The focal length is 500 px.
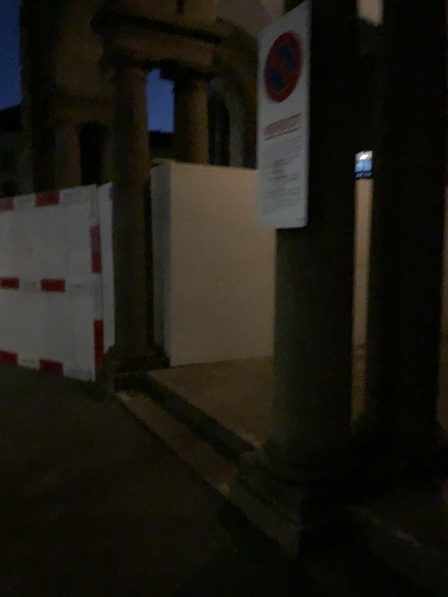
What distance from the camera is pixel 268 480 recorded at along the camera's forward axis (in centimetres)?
258

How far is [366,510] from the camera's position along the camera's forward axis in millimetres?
2418

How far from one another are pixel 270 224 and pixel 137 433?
220cm

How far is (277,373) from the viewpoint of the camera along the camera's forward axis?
258 centimetres

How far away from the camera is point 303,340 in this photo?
2.45 meters

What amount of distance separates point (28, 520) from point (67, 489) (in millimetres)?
354

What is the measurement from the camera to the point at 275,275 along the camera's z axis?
8.37ft

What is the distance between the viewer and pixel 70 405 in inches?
180

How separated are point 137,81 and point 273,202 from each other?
10.5 feet

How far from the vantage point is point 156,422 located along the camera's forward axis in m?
4.11

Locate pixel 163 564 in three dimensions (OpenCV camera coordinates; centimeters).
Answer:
(-28, 126, 231)

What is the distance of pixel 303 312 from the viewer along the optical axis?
8.02 feet

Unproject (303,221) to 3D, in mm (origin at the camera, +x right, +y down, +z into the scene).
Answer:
(384, -337, 2381)

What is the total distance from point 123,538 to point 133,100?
3983mm

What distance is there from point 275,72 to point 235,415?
243 cm

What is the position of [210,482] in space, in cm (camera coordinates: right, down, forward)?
(-8, 118, 307)

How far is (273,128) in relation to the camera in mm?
2484

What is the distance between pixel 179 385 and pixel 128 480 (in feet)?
5.28
